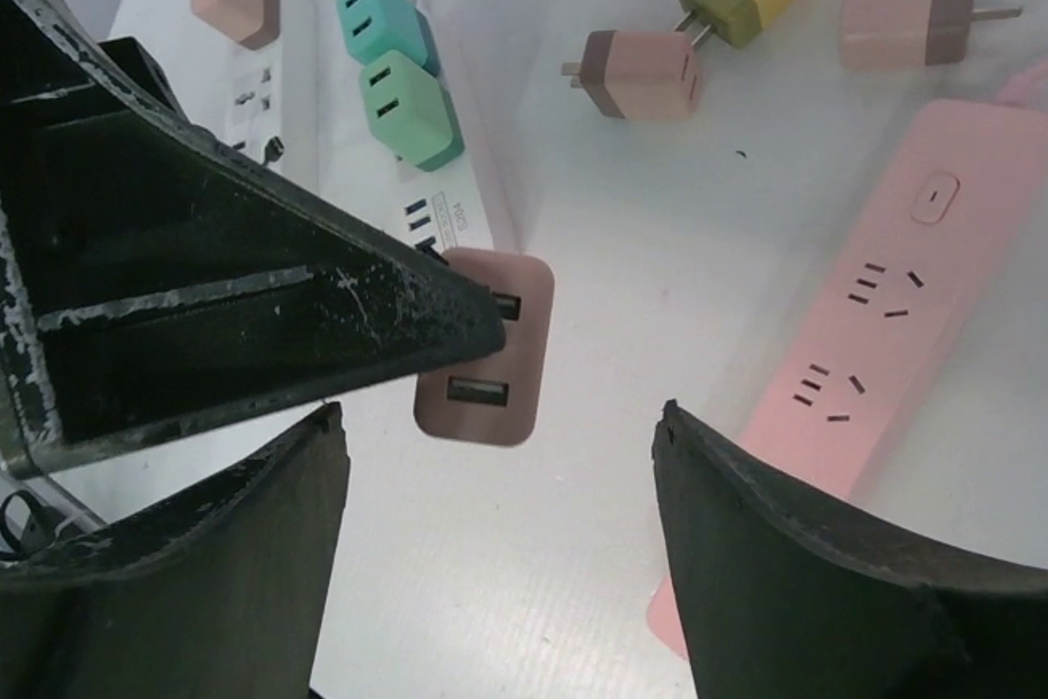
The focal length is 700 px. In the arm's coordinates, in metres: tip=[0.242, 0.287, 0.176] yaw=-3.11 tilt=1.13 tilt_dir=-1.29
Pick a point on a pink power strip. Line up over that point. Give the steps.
Pink power strip: at (955, 198)
Where the gripper would land: (501, 417)
Offset right in the image ≈ 0.104 m
Offset up in the image ≈ 0.082 m
Image right, in the arm's axes = (cos(yaw), sin(yaw)) = (cos(-3.11), sin(-3.11)) = (-1.000, -0.032)
Image up, in the arm's axes = (-sin(yaw), cos(yaw)) = (0.032, -1.000)
Move = offset right * image right + offset up * image up = 0.104 * (-1.000, -0.032) + 0.082 * (0.032, -1.000) = (-0.101, -0.085) m
Target = tip + move = (0.242, 0.287) + (-0.101, -0.085) = (0.141, 0.202) m
Distance to move = sqrt((-0.101)^2 + (-0.085)^2) = 0.132 m
Lined up already (within 0.02 m)? 0.132 >= 0.02, so no
